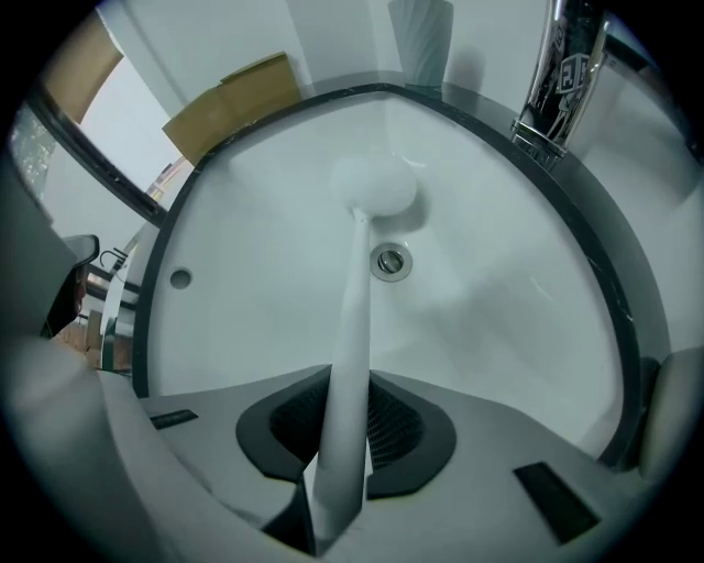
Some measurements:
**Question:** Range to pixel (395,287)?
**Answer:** about 25.9 cm

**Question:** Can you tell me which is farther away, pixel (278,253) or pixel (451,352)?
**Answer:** pixel (278,253)

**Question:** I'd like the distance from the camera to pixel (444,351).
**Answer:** about 20.8 cm

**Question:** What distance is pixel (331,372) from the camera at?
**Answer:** about 9.7 cm

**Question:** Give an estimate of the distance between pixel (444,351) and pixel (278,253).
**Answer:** about 28.8 cm

